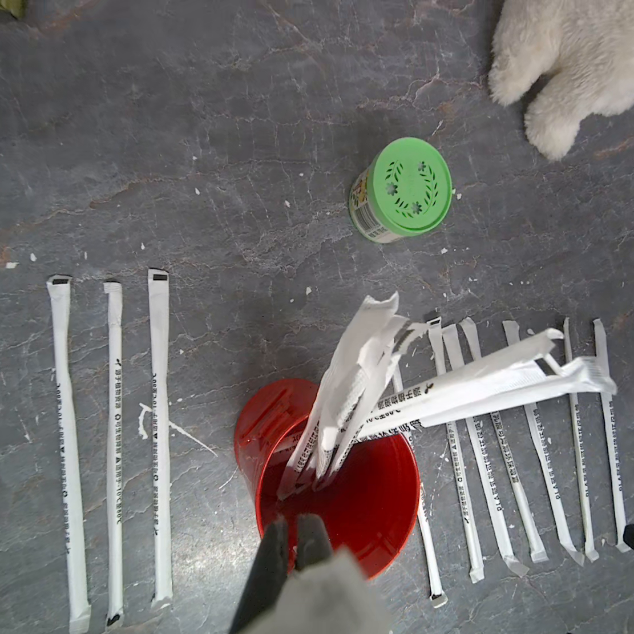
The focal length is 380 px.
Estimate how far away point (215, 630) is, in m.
0.297
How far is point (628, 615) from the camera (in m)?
0.412
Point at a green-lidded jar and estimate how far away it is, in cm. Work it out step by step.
Pixel: (398, 201)
Edges: (371, 163), (434, 227)
Size in the image = √((434 − 371)² + (227 − 163)²) = 90 px
Actual size ≈ 6.7 cm
Distance from the camera = focal length × actual size ÷ size in the image = 380 × 6.7 ÷ 90 = 28.3 cm
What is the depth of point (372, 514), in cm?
24.3
